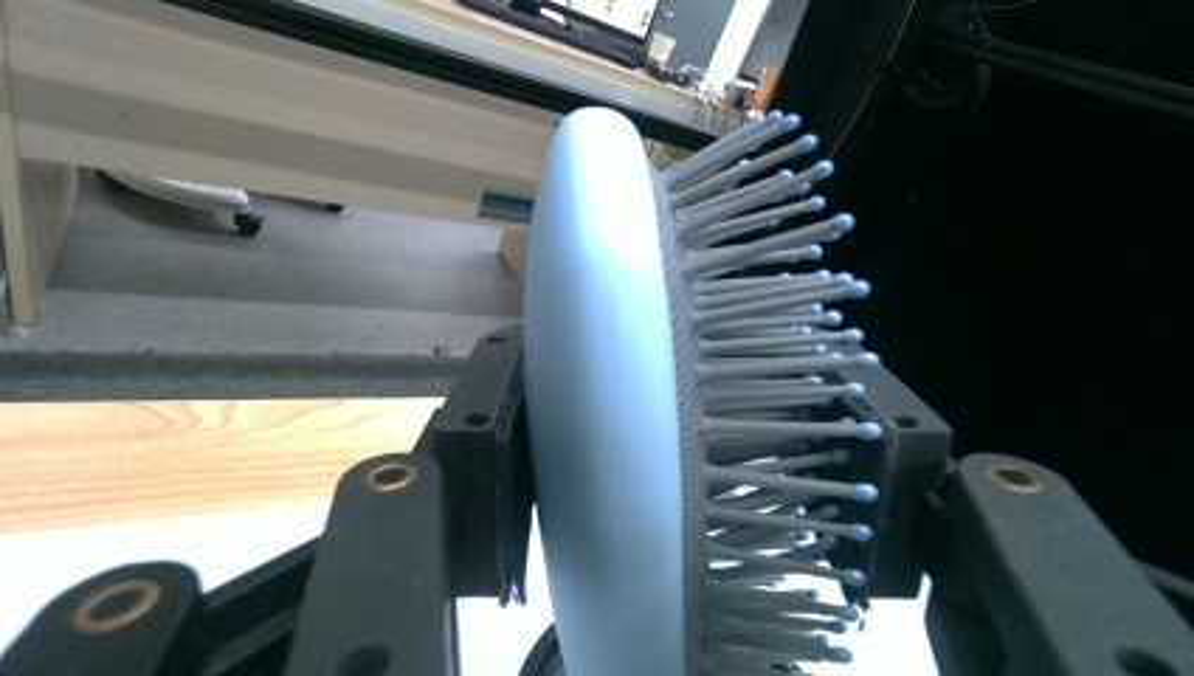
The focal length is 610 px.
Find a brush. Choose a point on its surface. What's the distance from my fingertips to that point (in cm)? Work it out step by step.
Where the fingertips would meet: pixel (650, 378), depth: about 11.4 cm
Brush: pixel (753, 446), depth: about 8.7 cm
Forward = object depth - fingertip depth = 8.7 - 11.4 = -2.7 cm
Right of the fingertips: about 1.3 cm
Down from the fingertips: about 0.8 cm
Distance = sqrt(forward^2 + right^2 + down^2) = sqrt((-2.7)^2 + 1.3^2 + 0.8^2) = 3.1 cm
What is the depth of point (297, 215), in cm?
182.3
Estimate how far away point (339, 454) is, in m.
0.323
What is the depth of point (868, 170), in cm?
130.5
